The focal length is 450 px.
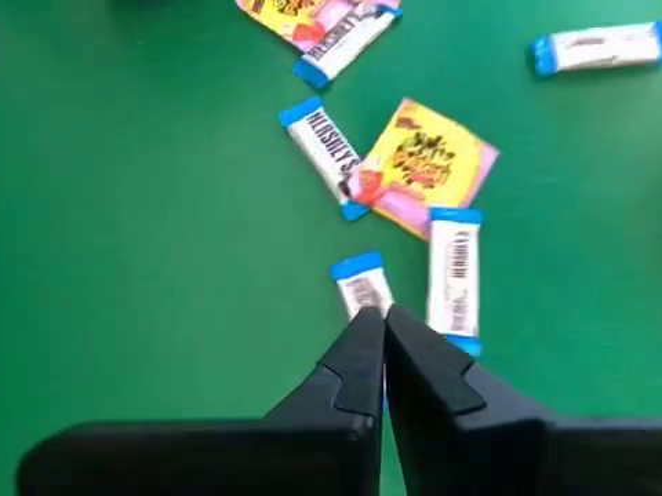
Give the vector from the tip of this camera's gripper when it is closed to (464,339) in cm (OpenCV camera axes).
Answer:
(6.5, 3.6, 15.4)

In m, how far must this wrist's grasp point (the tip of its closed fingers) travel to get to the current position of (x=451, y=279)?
0.175

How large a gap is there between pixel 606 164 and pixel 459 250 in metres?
0.119

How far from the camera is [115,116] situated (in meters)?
0.346

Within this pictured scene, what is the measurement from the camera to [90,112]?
0.349 metres

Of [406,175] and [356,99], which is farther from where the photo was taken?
[356,99]

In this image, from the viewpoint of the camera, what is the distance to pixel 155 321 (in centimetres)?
29.5

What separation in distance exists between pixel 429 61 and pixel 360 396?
0.319 metres

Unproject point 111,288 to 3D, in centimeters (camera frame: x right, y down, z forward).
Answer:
(-14.8, 2.7, 30.5)

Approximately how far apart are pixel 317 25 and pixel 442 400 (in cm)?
33.8

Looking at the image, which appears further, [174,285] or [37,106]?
[37,106]

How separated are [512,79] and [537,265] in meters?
0.139

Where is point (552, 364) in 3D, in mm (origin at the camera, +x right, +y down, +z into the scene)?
(131, 69, 260)

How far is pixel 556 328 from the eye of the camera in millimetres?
265

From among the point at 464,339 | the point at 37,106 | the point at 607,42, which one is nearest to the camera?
the point at 464,339

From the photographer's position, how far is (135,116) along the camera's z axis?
1.127 ft

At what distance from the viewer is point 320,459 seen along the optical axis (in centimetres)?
3.4

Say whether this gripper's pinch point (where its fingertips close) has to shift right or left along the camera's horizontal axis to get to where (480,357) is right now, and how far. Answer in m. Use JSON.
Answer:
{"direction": "right", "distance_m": 0.076}

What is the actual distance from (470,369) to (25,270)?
34.1cm

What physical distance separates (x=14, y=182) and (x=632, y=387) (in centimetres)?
44.1

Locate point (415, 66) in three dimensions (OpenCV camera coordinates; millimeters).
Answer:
(63, -135, 329)

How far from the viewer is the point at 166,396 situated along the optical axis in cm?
27.9

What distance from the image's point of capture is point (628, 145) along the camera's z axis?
293mm

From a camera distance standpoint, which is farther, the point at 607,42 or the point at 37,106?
the point at 37,106

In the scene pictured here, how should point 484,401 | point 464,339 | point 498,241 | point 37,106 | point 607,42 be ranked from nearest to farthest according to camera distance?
point 484,401
point 464,339
point 498,241
point 607,42
point 37,106

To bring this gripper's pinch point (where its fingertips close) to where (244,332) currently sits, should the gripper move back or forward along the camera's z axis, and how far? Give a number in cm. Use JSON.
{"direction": "forward", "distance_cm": 17.7}

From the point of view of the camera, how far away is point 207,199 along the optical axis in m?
0.316
